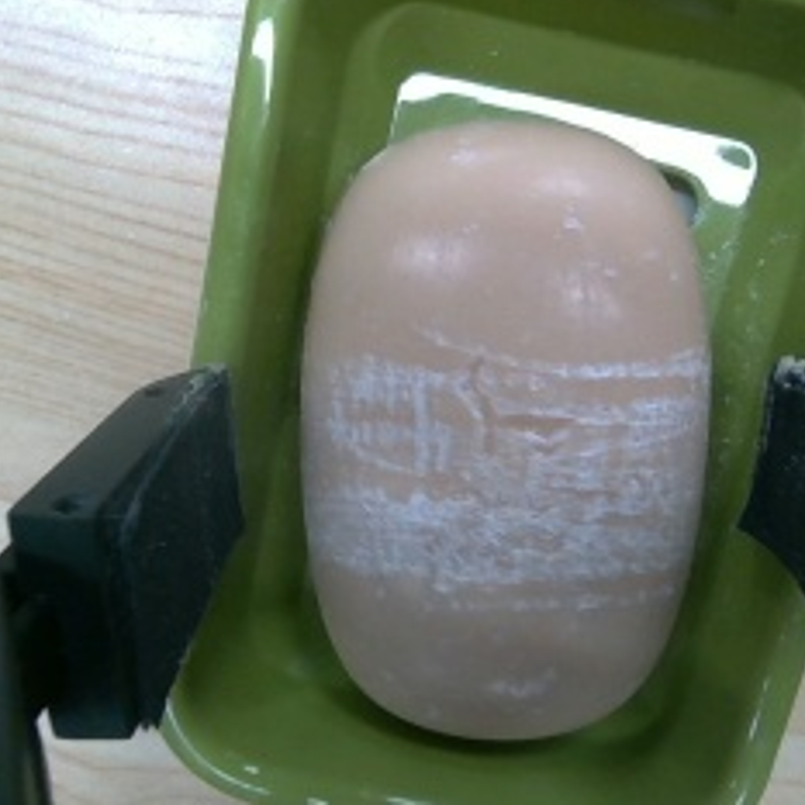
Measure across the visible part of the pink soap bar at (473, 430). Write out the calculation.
Real span: about 4.6 cm
Opposite edges: (302, 430), (706, 430)
Span in the image = 706 - 302 = 404 px
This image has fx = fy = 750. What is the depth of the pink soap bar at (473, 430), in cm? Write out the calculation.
Distance = focal length * real span / span in the image = 750 * 4.6 / 404 = 8.5 cm
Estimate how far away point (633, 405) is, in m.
0.08
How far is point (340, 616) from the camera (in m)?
0.09
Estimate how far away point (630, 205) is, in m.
0.08
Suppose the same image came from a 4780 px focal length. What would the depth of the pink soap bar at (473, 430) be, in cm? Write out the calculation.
Distance = focal length * real span / span in the image = 4780 * 4.6 / 404 = 54.4 cm
